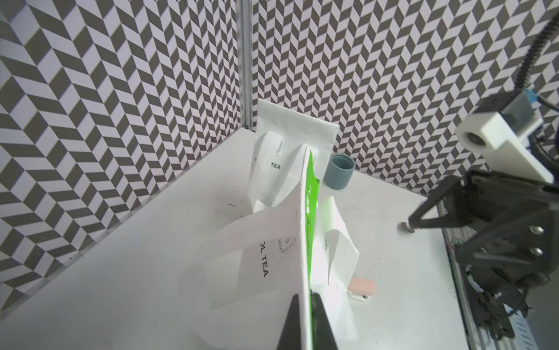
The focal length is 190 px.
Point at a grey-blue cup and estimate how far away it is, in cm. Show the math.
Position in the image: (340, 168)
Endpoints: (333, 188), (345, 154)
Size in pixels = √((345 - 333)² + (188 - 154)²) = 36 px
Real size ≈ 10.2 cm
Depth = focal length · real size / size in pixels = 190 · 10.2 / 36 = 53.8 cm
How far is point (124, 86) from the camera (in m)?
0.334
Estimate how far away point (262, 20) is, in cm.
55.0
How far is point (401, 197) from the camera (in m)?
0.600
